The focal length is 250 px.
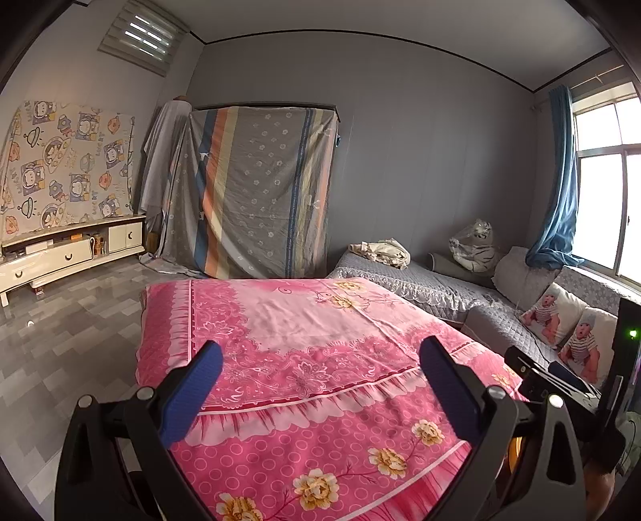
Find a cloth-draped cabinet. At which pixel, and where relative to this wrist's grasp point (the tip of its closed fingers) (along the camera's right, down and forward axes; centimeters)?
(257, 188), offset (-54.0, -73.8, 182.0)

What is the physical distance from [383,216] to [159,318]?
2214mm

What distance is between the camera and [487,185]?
2.051 m

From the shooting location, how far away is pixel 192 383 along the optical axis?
3.17 inches

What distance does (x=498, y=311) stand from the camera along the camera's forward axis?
4.192 feet

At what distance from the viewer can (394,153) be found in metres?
2.164

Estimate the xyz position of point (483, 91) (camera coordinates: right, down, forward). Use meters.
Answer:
(1.848, -2.057, 1.759)

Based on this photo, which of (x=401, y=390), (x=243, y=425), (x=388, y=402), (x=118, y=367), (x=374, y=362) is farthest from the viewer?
(x=118, y=367)

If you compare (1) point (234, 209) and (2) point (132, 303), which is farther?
(1) point (234, 209)

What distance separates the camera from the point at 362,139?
7.137ft

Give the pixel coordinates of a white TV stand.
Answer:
(68, 249)

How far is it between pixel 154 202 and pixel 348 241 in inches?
84.59

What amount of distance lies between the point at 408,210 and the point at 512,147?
5.100 feet

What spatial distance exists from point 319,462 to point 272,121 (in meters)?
2.207

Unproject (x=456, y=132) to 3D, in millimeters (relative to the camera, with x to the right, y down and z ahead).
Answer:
(1411, -1452, 1981)

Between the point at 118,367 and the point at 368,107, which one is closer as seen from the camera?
the point at 118,367

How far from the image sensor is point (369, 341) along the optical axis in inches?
20.24

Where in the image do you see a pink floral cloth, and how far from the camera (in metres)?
(305, 321), 0.557 metres

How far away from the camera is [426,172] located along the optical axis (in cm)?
215.5

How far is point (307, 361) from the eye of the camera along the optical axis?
41.3 centimetres
